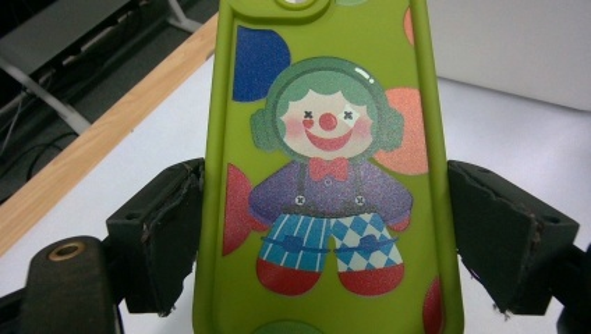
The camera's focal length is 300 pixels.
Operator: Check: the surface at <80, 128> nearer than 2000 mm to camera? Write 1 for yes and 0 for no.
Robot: 1
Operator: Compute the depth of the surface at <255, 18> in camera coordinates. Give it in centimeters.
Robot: 9.8
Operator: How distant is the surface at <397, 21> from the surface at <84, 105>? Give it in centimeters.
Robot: 182.5
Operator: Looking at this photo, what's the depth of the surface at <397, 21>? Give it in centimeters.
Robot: 9.9
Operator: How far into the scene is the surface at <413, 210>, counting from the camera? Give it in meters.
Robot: 0.085
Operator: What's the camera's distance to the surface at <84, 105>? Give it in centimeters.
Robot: 152.6
